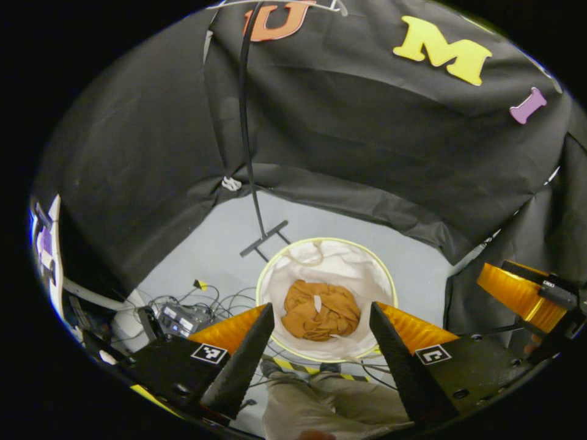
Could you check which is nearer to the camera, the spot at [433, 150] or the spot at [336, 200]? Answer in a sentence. Pretty sure it's the spot at [433, 150].
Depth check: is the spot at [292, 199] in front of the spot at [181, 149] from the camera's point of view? No
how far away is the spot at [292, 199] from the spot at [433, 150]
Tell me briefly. Approximately 80.0 cm.
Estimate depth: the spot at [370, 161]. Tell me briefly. Maybe 75.9 cm.
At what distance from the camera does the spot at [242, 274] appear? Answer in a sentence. I'd say 93.2 cm.
